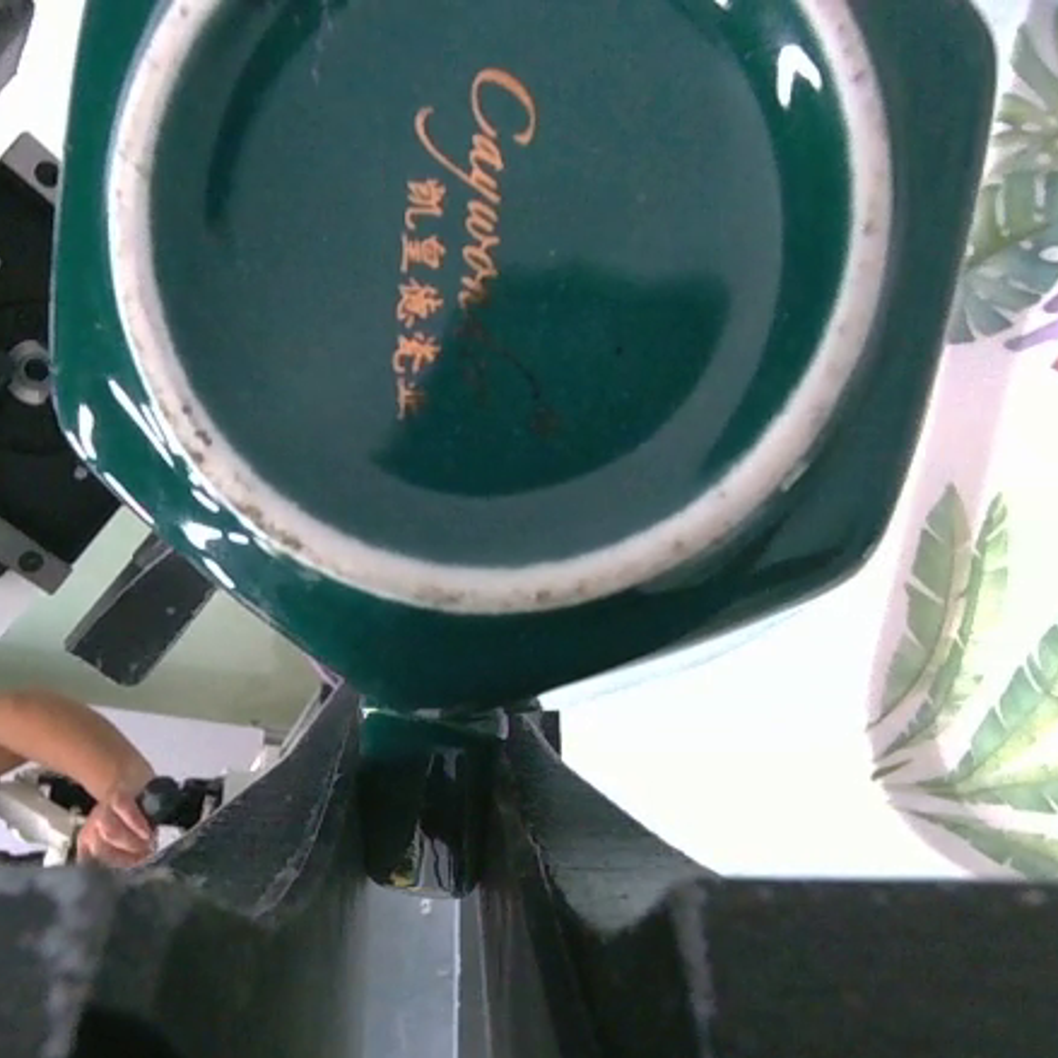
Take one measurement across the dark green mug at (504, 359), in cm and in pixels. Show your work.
Physical span ≈ 8.2 cm
Edge pixels: (56, 359), (936, 359)
Apparent span = 936 - 56 = 880 px
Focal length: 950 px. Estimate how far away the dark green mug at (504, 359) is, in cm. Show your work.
Distance = focal length × physical span / apparent span = 950 × 8.2 / 880 = 8.9 cm
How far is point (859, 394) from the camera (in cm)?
8.4
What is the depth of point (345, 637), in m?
0.088
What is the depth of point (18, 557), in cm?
25.1
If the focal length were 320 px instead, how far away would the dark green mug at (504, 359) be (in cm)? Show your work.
Distance = focal length × physical span / apparent span = 320 × 8.2 / 880 = 3.0 cm
